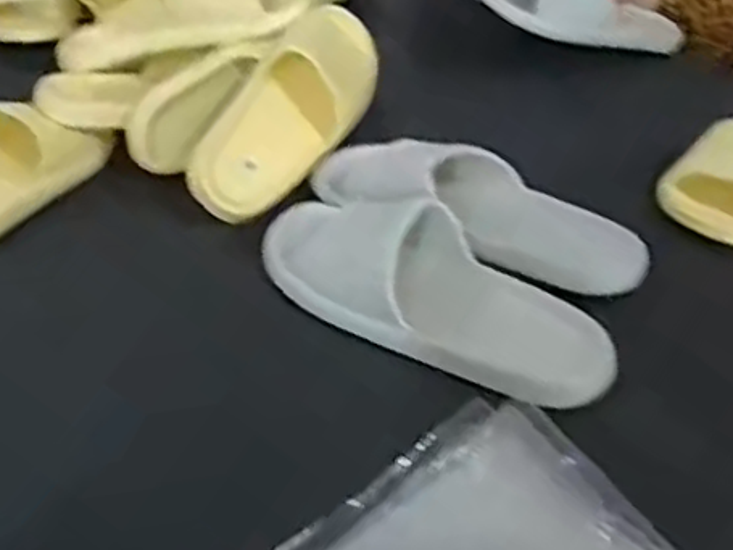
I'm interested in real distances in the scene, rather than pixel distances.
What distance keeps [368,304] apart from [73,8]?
0.662 meters

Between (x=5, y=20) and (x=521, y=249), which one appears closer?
(x=521, y=249)

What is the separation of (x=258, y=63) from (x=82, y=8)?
0.420 meters

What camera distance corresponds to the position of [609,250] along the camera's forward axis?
0.751 meters

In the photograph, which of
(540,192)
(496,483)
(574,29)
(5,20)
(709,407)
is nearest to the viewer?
(496,483)

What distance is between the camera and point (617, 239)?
2.487 ft

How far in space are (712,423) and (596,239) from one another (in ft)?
0.524

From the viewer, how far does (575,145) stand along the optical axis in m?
0.826

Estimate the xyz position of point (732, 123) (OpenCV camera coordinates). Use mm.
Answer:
(334, -139, 885)

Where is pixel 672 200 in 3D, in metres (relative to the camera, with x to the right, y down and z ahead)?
(0.260, -0.063, 0.826)

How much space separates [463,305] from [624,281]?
12.5 centimetres

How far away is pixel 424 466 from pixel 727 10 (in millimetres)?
838

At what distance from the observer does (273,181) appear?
840 mm

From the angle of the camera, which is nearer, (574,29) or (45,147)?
(45,147)

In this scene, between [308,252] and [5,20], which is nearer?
[308,252]

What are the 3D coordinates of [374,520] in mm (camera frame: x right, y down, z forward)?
(4, 136, 538)

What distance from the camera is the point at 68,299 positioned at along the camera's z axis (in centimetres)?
82.8

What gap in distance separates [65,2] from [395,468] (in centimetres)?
82.4

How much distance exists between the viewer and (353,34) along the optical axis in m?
0.909

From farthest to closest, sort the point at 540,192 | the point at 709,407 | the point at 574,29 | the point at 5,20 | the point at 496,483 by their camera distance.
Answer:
the point at 5,20, the point at 574,29, the point at 540,192, the point at 709,407, the point at 496,483

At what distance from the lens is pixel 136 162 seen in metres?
0.866

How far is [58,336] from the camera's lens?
82.1 cm

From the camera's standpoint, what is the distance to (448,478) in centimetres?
54.5
